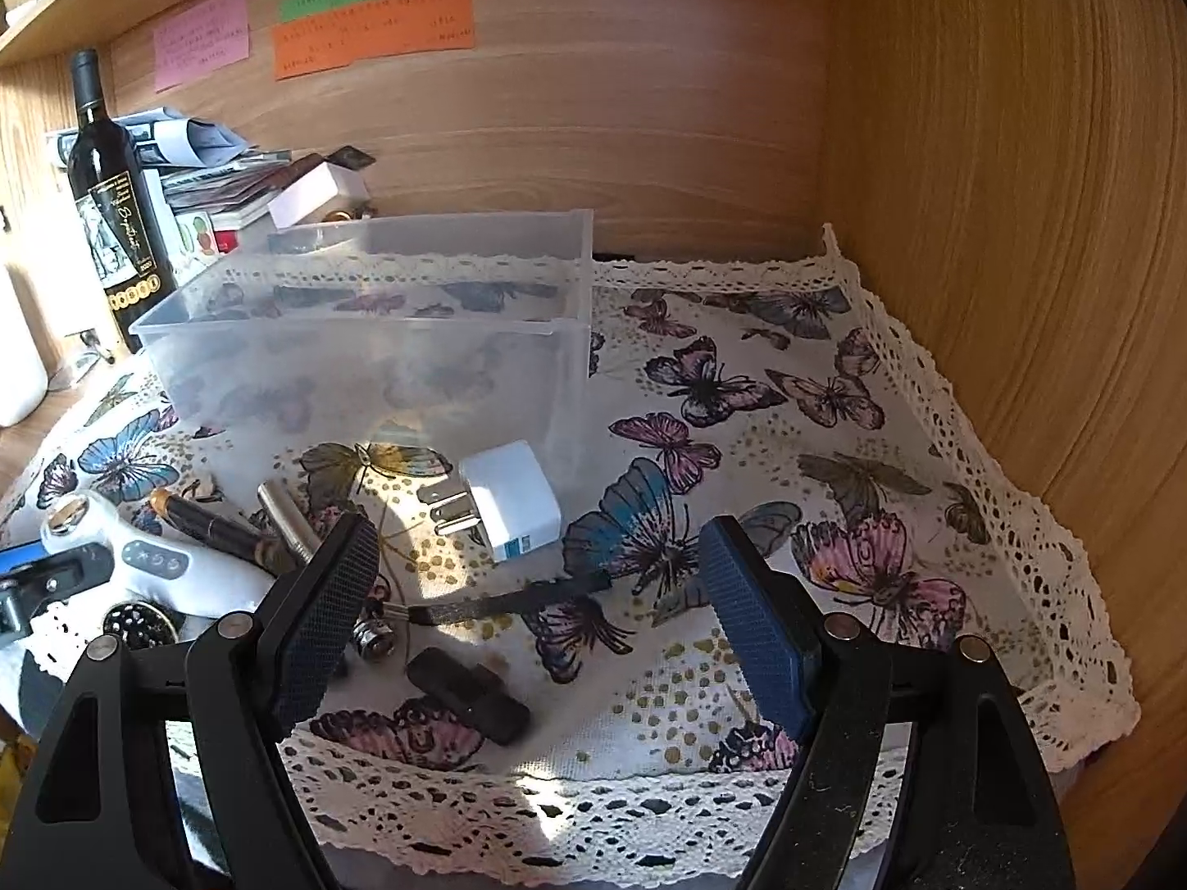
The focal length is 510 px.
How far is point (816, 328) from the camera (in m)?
0.33
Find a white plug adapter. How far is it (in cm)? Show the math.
Location: (505, 500)
Opposite edges: (467, 458), (516, 556)
Size in the image = sqrt((516 - 467)^2 + (556 - 458)^2) = 110 px
True size: about 4.2 cm
Depth = focal length * true size / size in the image = 510 * 4.2 / 110 = 19.5 cm
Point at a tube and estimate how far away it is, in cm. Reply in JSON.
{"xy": [213, 521], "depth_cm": 18.7}
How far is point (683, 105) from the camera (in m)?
0.37
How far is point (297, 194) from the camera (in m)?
0.38
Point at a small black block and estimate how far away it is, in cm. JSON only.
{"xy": [467, 692], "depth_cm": 14.2}
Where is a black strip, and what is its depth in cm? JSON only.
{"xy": [517, 601], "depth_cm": 17.6}
